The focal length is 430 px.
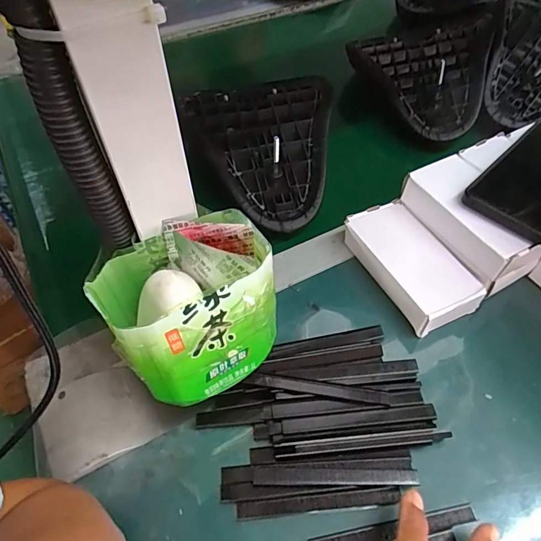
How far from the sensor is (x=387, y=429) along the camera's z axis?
31.1cm

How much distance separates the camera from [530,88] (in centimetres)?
57.5

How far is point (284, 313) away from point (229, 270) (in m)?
0.135

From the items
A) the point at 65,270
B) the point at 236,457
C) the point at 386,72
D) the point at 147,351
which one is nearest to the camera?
the point at 147,351

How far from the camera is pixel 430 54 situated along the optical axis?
60.6cm

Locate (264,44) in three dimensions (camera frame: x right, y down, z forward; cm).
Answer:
(-1.2, -46.4, 88.6)

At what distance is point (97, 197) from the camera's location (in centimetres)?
24.4

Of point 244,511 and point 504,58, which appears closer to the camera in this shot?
point 244,511

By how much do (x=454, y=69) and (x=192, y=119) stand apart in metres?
0.357

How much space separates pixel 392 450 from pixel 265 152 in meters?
0.319

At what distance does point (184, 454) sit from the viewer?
1.027 feet

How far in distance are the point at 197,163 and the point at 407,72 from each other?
32.4cm

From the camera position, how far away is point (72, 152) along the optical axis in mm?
223

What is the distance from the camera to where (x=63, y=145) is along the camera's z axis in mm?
219

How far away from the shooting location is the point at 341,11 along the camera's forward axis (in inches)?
36.32

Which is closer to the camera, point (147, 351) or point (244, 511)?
point (147, 351)

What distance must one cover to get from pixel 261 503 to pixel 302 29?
0.892 meters

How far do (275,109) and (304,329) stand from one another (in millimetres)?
280

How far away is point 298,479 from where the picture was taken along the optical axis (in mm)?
294

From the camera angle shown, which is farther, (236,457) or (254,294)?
(236,457)

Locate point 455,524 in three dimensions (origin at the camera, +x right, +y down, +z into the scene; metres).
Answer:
(0.120, 0.165, 0.280)

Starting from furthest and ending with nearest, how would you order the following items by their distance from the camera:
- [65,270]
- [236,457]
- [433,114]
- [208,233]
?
[65,270] > [433,114] > [236,457] > [208,233]

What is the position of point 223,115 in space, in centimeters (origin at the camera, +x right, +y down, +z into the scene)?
(-5.5, -18.0, 50.1)
